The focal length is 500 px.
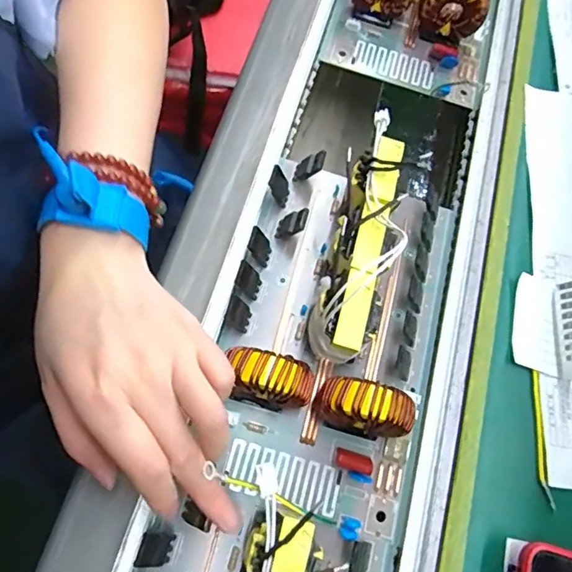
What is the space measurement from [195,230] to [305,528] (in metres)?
0.186

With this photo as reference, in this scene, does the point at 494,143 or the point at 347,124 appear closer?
the point at 494,143

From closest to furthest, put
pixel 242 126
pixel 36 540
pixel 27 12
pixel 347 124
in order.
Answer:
pixel 27 12, pixel 242 126, pixel 36 540, pixel 347 124

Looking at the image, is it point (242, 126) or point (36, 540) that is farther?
point (36, 540)

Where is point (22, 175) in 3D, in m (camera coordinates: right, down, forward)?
(-0.133, -0.055, 0.249)

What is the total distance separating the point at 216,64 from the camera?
70.7cm

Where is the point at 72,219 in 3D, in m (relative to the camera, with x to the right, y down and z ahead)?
(-0.103, -0.032, 0.239)

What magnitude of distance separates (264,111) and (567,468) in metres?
0.307

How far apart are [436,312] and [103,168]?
22.4 centimetres

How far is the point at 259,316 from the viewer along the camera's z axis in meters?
0.318

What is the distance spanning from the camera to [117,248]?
0.248 m

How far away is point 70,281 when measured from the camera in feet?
0.771

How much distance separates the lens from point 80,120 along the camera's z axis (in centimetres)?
30.3

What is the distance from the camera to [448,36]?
40.7 centimetres

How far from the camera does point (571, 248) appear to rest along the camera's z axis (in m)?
0.348

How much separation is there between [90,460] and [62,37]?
23.7 centimetres

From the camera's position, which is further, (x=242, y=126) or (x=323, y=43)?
(x=323, y=43)

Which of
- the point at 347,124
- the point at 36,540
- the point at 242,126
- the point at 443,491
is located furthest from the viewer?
the point at 347,124

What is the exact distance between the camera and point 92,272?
0.779 ft

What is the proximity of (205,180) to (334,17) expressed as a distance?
196 mm

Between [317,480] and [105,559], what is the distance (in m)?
0.120

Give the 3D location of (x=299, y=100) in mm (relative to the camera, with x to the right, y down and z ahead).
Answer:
(11, -142, 379)

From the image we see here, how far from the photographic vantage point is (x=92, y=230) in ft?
0.798
